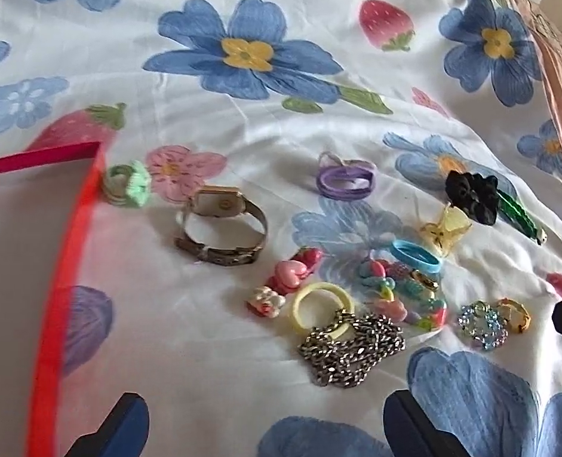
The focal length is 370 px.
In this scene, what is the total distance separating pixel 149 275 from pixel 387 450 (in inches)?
6.34

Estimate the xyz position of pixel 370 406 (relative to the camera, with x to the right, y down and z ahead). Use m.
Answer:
(0.044, 0.083, 0.157)

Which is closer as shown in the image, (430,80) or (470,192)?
(470,192)

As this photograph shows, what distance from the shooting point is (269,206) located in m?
0.275

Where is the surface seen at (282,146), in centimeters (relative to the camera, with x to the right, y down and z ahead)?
(0.1, -7.7, 33.7)

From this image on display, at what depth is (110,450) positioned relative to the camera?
2.76 inches

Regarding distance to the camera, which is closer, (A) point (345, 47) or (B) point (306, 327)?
(B) point (306, 327)

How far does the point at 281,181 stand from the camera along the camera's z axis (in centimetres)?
30.1

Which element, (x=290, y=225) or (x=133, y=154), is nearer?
(x=290, y=225)

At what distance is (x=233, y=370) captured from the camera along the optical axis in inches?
6.55

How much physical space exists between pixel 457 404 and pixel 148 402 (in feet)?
0.517

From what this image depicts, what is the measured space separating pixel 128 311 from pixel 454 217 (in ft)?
0.793

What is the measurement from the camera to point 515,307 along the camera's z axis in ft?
0.779

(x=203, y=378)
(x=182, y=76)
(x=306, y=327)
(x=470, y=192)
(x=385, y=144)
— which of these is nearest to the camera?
(x=203, y=378)

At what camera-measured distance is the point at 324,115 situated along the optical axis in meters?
0.409

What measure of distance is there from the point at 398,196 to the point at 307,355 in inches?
7.37

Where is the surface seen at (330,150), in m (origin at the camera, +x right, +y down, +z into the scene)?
(0.049, -0.078, 0.359)

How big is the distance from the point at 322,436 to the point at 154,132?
11.56 inches

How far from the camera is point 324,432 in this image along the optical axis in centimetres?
14.5

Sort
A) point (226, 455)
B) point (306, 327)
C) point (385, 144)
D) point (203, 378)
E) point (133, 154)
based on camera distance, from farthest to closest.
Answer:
point (385, 144) → point (133, 154) → point (306, 327) → point (203, 378) → point (226, 455)

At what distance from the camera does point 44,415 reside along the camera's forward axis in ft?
0.374

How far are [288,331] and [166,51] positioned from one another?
44.9 centimetres

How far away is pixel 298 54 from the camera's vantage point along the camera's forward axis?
0.523 meters
